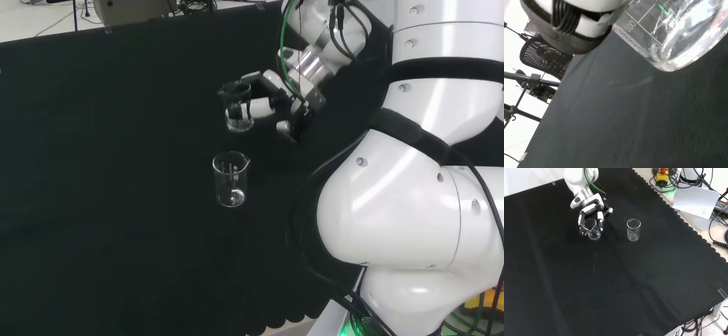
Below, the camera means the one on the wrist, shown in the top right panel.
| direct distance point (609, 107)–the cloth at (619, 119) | 4.3cm |
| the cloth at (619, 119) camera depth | 23.4cm |
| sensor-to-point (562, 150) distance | 33.3cm |
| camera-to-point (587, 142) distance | 27.1cm |
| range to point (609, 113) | 26.6cm |
